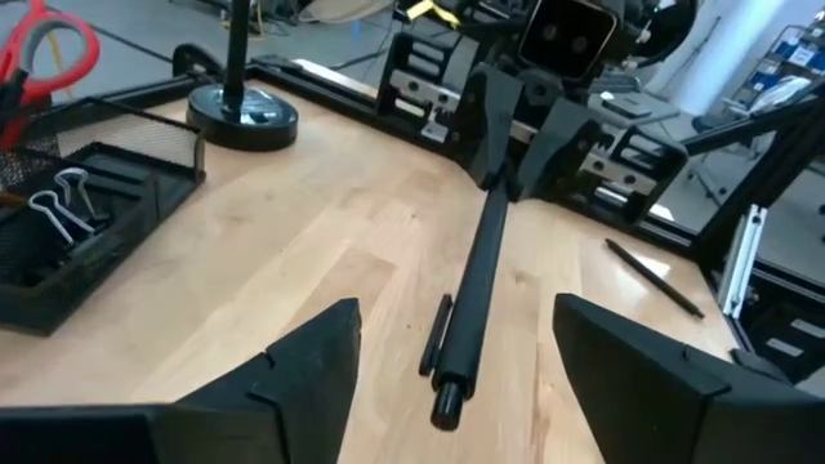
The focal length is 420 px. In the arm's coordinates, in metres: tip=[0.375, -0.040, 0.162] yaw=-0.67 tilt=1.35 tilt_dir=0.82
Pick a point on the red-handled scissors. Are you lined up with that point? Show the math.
Red-handled scissors: at (41, 21)
Going straight down, the gripper lands: below the image
Error right in the image ≈ -0.240 m
Error up in the image ≈ 0.202 m
Image right, in the arm's axes = (cos(yaw), sin(yaw)) = (cos(-0.67), sin(-0.67)) = (0.784, -0.621)
Image up, in the arm's axes = (-sin(yaw), cos(yaw)) = (0.621, 0.784)
Move = error right · image right + error up · image up = -0.240 · (0.784, -0.621) + 0.202 · (0.621, 0.784) = (-0.063, 0.307) m
New position = tip + move = (0.375, -0.040) + (-0.063, 0.307) = (0.312, 0.267) m
Distance to move = √((-0.063)² + 0.307²) = 0.313 m
Lined up (within 0.02 m)? 0.313 ≥ 0.02, so no
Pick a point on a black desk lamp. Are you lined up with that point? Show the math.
Black desk lamp: at (245, 117)
Going straight down, the gripper lands: below the image
Error right in the image ≈ -0.170 m
Error up in the image ≈ 0.388 m
Image right, in the arm's axes = (cos(yaw), sin(yaw)) = (cos(-0.67), sin(-0.67)) = (0.784, -0.621)
Image up, in the arm's axes = (-sin(yaw), cos(yaw)) = (0.621, 0.784)
Move = error right · image right + error up · image up = -0.170 · (0.784, -0.621) + 0.388 · (0.621, 0.784) = (0.108, 0.410) m
New position = tip + move = (0.375, -0.040) + (0.108, 0.410) = (0.483, 0.370) m
Distance to move = √(0.108² + 0.410²) = 0.424 m
Lined up (within 0.02 m)? 0.424 ≥ 0.02, so no
